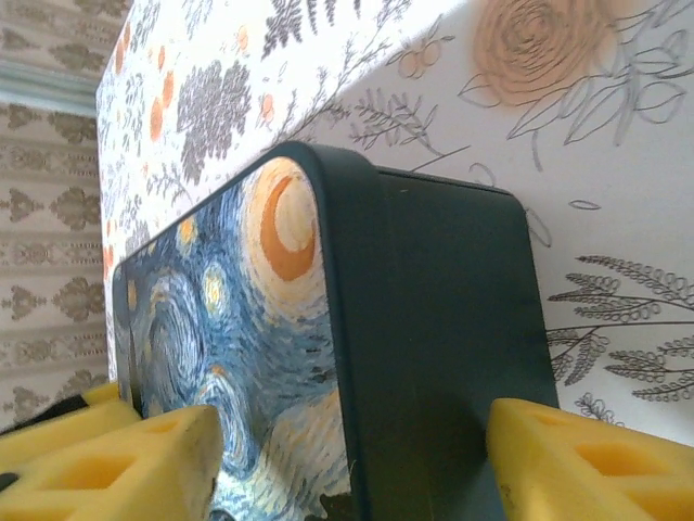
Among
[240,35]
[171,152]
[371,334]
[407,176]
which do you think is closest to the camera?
[371,334]

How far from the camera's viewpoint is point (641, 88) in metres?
0.100

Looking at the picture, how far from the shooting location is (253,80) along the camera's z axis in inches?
9.76

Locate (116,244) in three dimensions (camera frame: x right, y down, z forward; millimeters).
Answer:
(-294, -19, 529)

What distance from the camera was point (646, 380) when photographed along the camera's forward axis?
0.100 meters

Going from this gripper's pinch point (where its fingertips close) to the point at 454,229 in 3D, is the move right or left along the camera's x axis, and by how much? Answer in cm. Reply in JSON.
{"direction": "right", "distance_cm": 2.3}

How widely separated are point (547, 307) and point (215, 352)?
0.091 m

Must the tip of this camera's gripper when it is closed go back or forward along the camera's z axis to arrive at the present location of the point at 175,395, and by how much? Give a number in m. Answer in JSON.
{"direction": "forward", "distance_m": 0.041}

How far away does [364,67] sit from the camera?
174 millimetres

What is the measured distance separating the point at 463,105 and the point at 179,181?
0.897 ft

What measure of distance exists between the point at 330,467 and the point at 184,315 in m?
0.072

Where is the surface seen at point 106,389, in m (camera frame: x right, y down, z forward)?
(-0.128, 0.068, 0.220)

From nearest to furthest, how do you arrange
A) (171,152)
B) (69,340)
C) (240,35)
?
(240,35) → (171,152) → (69,340)

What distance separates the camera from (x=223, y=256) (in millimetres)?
102

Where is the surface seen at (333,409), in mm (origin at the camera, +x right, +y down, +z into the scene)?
(-3, 25, 71)

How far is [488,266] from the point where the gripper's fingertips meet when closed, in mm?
49

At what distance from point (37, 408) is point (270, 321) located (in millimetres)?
696

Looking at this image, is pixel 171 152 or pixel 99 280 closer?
pixel 171 152

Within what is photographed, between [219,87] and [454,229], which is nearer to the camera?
[454,229]

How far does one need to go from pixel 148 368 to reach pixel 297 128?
130 millimetres

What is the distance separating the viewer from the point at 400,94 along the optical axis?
15.9 centimetres

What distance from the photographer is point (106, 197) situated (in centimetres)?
57.1

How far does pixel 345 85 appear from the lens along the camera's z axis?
18.4 centimetres

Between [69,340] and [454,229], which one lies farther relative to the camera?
[69,340]

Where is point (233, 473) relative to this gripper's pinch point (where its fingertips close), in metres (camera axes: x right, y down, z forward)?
(-0.029, 0.016, 0.008)

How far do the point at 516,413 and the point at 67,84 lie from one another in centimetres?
78.9

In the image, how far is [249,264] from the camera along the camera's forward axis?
0.302 ft
